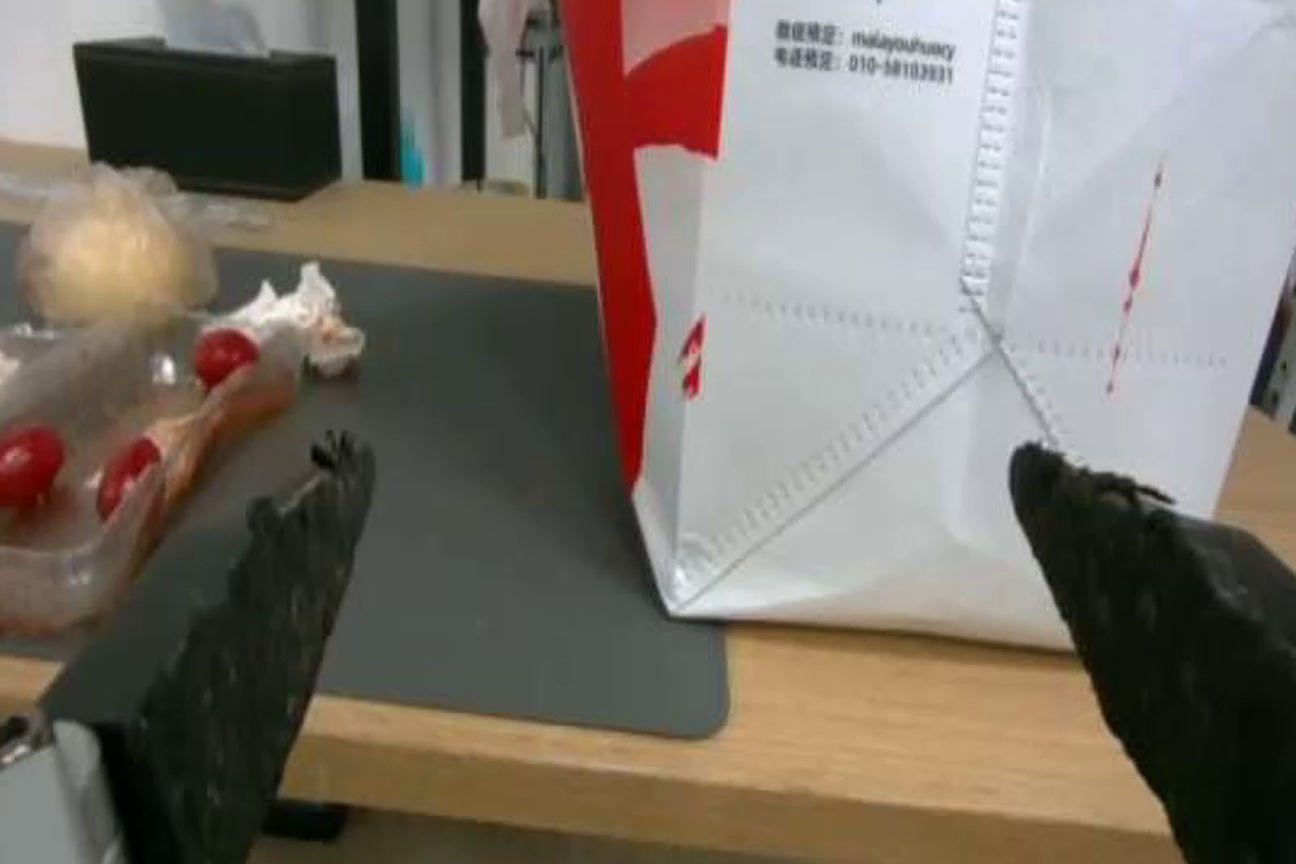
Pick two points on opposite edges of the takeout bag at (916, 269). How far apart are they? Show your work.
True size: about 24.3 cm
Edges: (598, 269), (1287, 269)
Apparent size = 1287 - 598 = 689 px
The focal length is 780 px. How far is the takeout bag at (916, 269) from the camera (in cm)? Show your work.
Distance = focal length * true size / apparent size = 780 * 24.3 / 689 = 27.5 cm
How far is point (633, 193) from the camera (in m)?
0.291
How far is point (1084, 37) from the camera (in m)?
0.241
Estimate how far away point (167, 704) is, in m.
0.080
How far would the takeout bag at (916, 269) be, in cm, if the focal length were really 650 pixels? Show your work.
Distance = focal length * true size / apparent size = 650 * 24.3 / 689 = 22.9 cm
